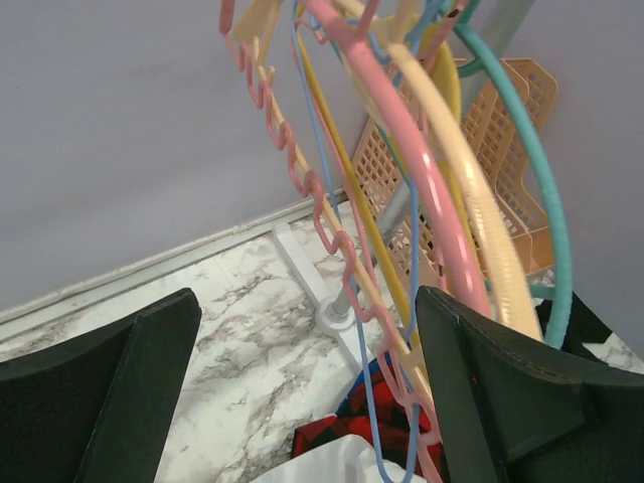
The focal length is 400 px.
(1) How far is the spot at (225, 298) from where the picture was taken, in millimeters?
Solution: About 600 mm.
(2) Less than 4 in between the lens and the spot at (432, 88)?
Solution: nope
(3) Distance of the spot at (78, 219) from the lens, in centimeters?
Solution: It's roughly 47.7 cm from the lens.
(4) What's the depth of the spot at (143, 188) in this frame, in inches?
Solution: It's 19.8 in away.
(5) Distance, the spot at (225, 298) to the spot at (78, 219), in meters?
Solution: Straight line: 0.223 m.
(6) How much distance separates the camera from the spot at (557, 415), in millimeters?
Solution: It's roughly 60 mm from the lens.
